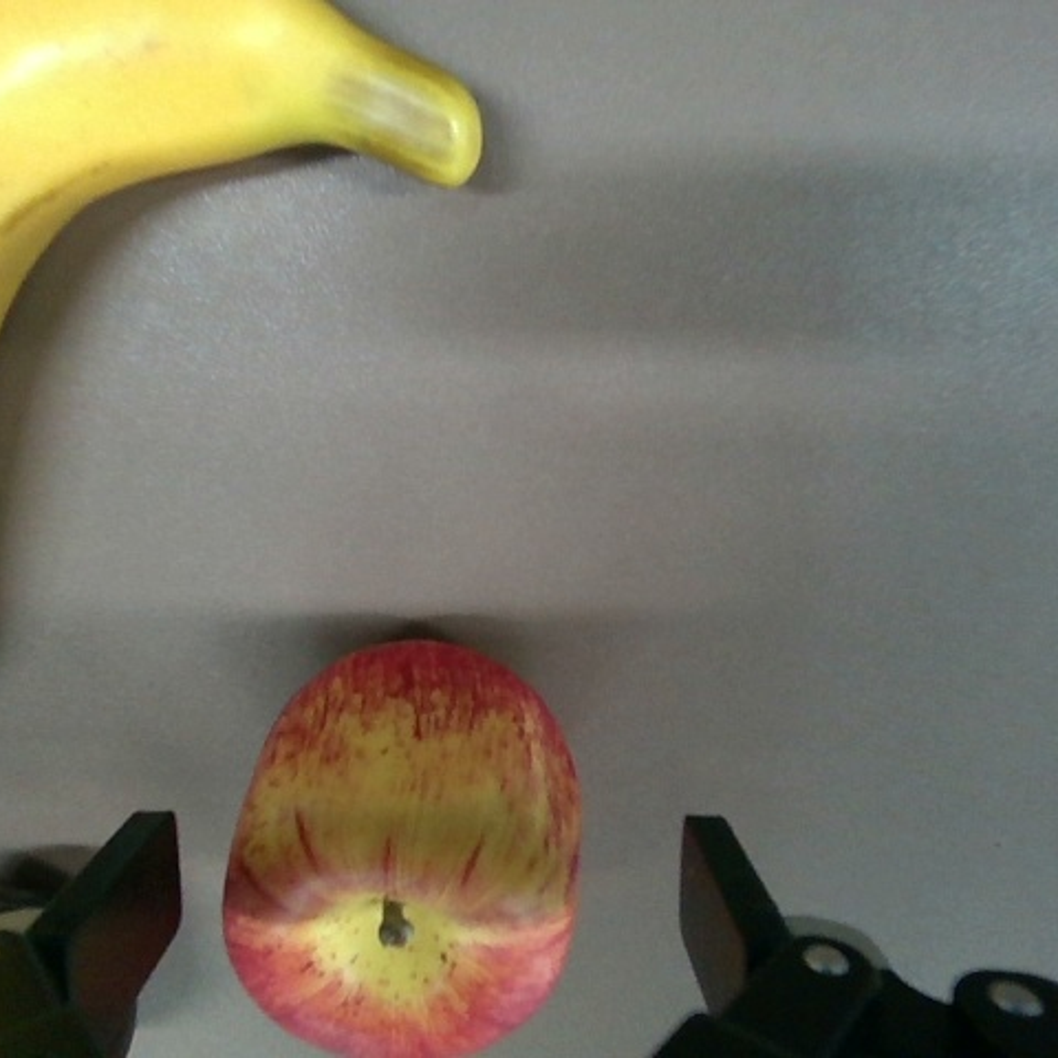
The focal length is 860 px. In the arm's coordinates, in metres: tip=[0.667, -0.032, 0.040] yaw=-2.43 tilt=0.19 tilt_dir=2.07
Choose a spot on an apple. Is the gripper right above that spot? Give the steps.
Apple: pixel (400, 902)
Going straight down, the gripper lands at: (429, 861)
Offset right in the picture ≈ -0.003 m
Offset up in the picture ≈ 0.008 m (measured parallel to the ground, though from here the point appears below the landing spot)
Picture right, in the arm's axes = (cos(yaw), sin(yaw)) = (cos(-2.43), sin(-2.43)) = (-0.757, -0.653)
Picture up, in the arm's axes = (-sin(yaw), cos(yaw)) = (0.653, -0.757)
Move = offset right × picture right + offset up × picture up = -0.003 × (-0.757, -0.653) + 0.008 × (0.653, -0.757) = (0.007, -0.004) m
Target = tip + move = (0.667, -0.032) + (0.007, -0.004) = (0.674, -0.036) m
Length of the move = √(0.007² + (-0.004)²) = 0.008 m
Lined up (within 0.02 m)? 0.008 < 0.02, so yes
